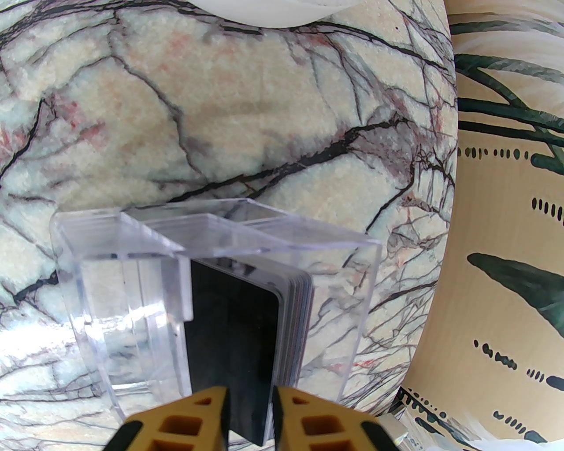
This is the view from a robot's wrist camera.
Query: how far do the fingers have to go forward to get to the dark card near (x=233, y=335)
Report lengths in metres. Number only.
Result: 0.011
